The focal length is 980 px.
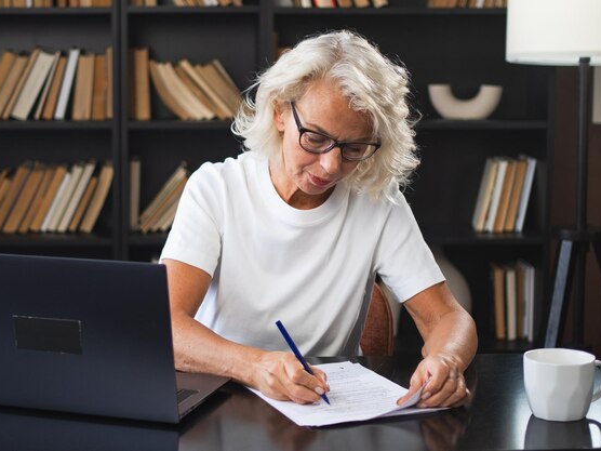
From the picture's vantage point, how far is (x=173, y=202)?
3.68 meters

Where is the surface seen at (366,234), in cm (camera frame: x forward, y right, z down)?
(205, 14, 2)

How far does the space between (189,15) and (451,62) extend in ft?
3.42

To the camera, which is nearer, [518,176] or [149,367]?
[149,367]

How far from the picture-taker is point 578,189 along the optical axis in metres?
3.29

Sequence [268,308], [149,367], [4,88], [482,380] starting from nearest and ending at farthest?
[149,367] < [482,380] < [268,308] < [4,88]

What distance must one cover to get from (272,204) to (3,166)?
2.13 m

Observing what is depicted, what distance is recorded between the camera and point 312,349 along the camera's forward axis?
2.00 meters

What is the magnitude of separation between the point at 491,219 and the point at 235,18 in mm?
1252

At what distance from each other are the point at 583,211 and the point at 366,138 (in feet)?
5.25

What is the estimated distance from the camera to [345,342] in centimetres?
205

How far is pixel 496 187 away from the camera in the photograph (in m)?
3.74

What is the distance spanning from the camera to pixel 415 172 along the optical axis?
397 centimetres

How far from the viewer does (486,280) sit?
4.04 meters

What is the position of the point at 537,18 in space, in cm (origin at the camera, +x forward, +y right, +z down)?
(308, 74, -65)

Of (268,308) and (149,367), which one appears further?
(268,308)

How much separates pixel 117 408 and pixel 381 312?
0.79m

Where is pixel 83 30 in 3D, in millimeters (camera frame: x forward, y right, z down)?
(3781, -832, -747)

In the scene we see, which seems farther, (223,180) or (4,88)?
(4,88)

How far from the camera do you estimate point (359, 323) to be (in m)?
2.11

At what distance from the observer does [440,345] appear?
68.5 inches

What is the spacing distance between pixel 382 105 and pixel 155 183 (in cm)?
214

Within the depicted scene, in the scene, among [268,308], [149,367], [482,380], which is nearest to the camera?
[149,367]
